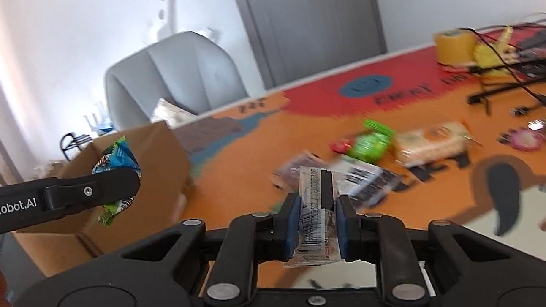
Input: What depth does the camera see the biscuit pack at (433, 142) at?
Output: approx. 317 millimeters
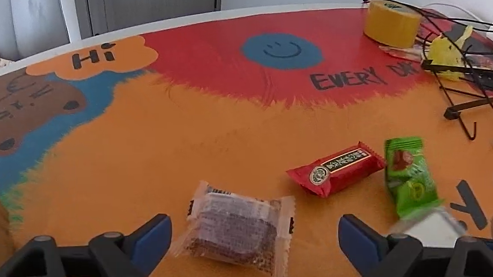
Input: What depth does the camera see the red packet at (336, 170) at?
Output: approx. 209 millimeters
